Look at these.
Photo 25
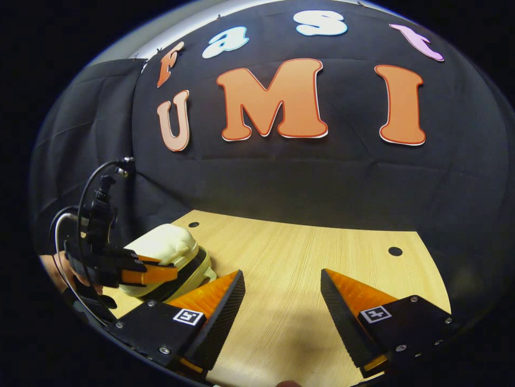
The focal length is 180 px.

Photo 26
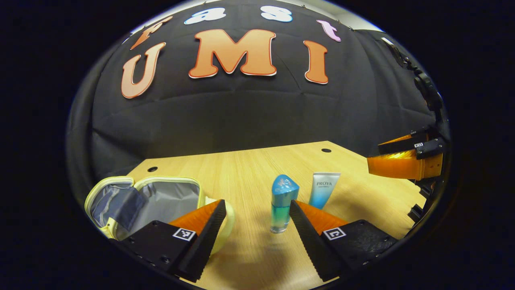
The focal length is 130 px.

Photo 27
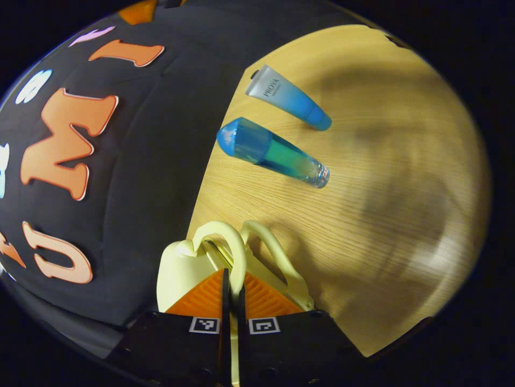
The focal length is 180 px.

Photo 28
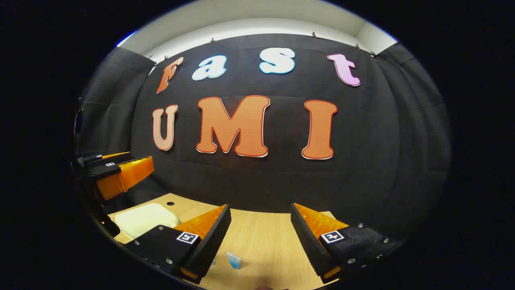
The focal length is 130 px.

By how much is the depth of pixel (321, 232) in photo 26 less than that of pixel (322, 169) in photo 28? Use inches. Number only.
18.6
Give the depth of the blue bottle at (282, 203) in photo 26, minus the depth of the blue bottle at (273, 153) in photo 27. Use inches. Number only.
0.9
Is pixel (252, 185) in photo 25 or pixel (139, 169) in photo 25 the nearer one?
pixel (252, 185) in photo 25
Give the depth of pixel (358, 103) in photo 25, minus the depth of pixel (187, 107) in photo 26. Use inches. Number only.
-5.7
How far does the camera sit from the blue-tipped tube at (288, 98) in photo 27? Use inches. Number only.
7.3
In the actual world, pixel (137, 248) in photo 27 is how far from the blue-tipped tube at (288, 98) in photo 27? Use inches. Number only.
27.7
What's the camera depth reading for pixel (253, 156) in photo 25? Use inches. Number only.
22.6
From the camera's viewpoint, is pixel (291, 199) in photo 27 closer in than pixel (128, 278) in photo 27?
Yes.
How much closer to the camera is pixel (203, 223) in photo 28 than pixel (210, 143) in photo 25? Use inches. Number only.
20.9
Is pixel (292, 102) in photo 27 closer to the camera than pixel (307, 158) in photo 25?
Yes.
